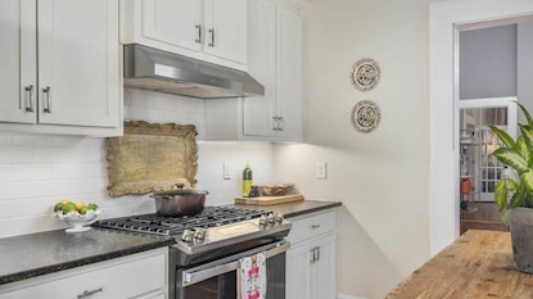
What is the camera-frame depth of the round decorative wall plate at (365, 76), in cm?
353.3
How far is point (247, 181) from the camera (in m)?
3.566
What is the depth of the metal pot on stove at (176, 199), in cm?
258.2
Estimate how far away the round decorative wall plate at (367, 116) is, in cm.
353.1
